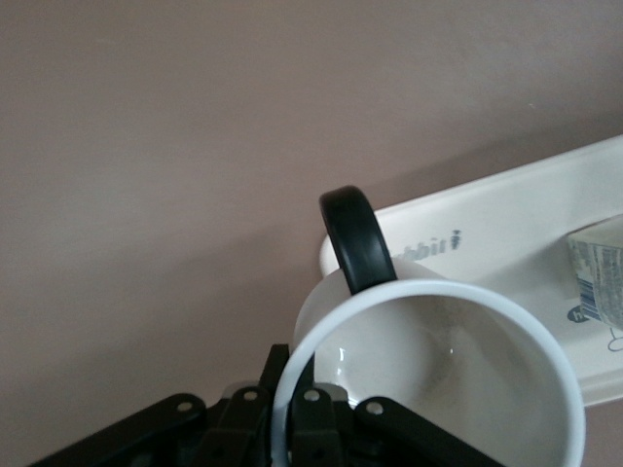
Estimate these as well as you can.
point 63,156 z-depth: 0.315 m.
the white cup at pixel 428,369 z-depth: 0.193 m.
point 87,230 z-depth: 0.326 m.
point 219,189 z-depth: 0.316 m.
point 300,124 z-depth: 0.304 m.
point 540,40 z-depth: 0.286 m.
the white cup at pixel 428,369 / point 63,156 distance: 0.326 m.
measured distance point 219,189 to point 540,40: 0.277 m.
